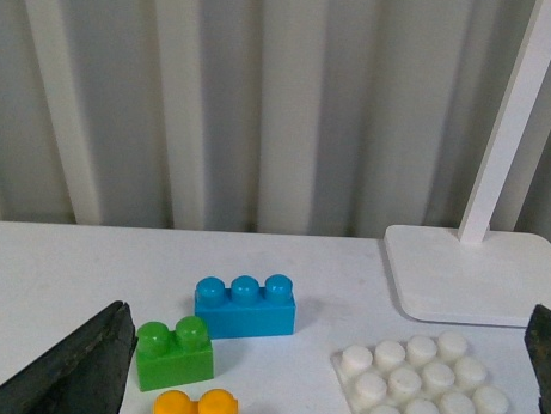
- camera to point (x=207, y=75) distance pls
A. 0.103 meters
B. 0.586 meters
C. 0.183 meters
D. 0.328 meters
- B
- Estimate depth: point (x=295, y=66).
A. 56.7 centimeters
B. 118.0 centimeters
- A
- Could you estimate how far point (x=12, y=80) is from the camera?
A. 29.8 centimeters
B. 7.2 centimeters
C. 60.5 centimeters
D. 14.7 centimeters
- C
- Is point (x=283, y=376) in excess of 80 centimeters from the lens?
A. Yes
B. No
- B
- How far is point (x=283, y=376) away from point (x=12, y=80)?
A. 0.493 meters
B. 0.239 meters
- A
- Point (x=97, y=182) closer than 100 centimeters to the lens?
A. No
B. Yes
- B
